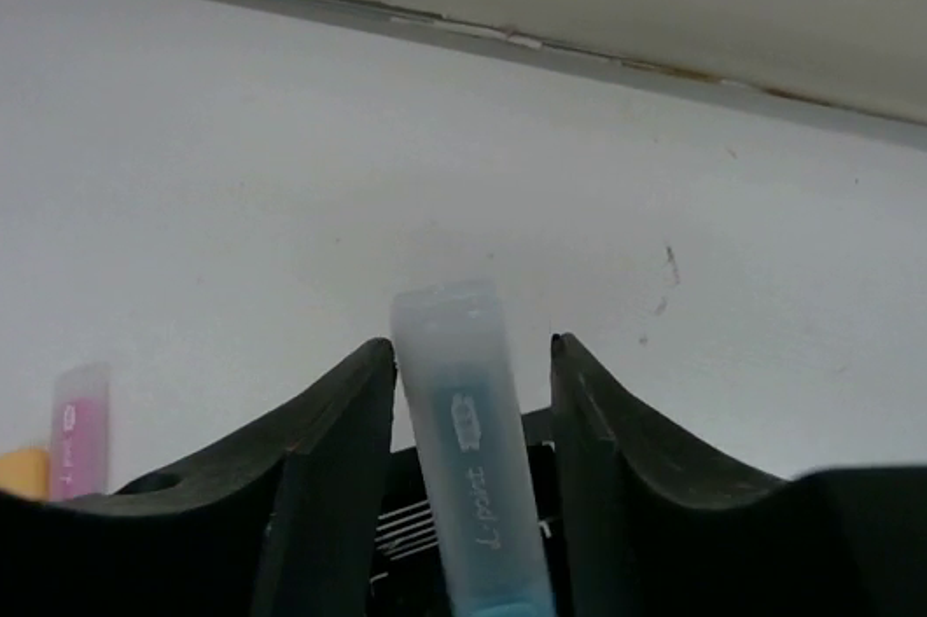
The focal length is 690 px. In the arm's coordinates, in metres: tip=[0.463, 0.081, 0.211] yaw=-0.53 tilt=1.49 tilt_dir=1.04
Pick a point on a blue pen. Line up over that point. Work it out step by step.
Blue pen: pixel (459, 441)
Spot straight below the gripper: (472, 351)
Gap right in the image ~ -0.004 m
Gap up in the image ~ -0.016 m
Image right, in the arm's axes = (cos(yaw), sin(yaw)) = (cos(-0.53), sin(-0.53)) = (0.863, -0.506)
Image up, in the arm's axes = (-sin(yaw), cos(yaw)) = (0.506, 0.863)
Move = gap right * image right + gap up * image up = -0.004 * (0.863, -0.506) + (-0.016) * (0.506, 0.863) = (-0.012, -0.012) m
New position = tip + move = (0.463, 0.081) + (-0.012, -0.012) = (0.451, 0.069) m
Length of the move = sqrt((-0.012)**2 + (-0.012)**2) = 0.017 m
Lined up before the move (within 0.02 m)? 0.017 < 0.02, so yes
